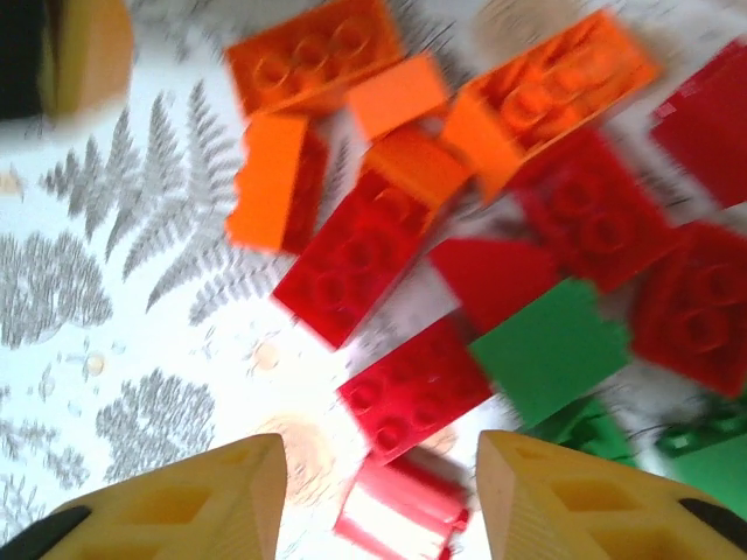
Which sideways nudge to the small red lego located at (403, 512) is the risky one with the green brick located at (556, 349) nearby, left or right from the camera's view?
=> Right
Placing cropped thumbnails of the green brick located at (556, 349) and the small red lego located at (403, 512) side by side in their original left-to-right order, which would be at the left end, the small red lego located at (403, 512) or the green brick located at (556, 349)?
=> The small red lego
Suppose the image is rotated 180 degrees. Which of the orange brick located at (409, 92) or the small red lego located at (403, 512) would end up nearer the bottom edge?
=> The orange brick
